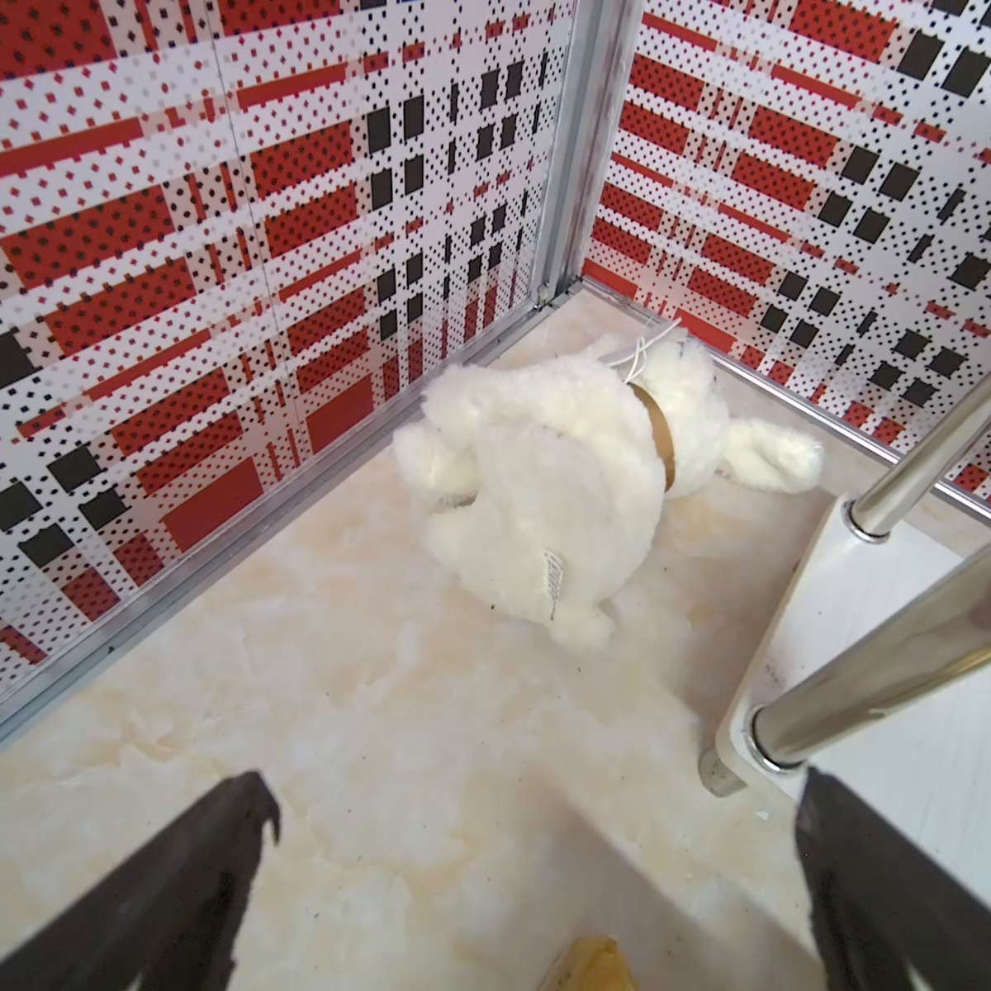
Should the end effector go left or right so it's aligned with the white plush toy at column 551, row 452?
Right
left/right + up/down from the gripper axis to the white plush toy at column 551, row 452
1.5 cm right, then 2.2 cm down
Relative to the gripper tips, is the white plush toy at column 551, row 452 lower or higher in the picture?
Higher
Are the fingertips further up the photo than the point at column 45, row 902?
Yes
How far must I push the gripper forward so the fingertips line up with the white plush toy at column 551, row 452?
19.4 cm
